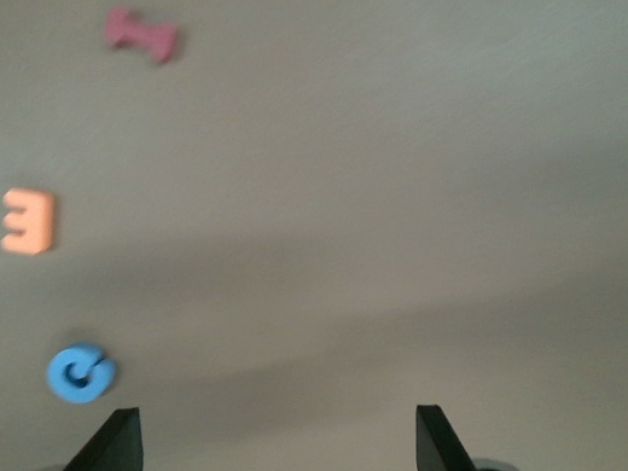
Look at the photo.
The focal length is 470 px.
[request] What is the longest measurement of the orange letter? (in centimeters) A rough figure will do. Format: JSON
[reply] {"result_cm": 3}
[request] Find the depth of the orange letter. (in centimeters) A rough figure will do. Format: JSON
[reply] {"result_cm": 24}
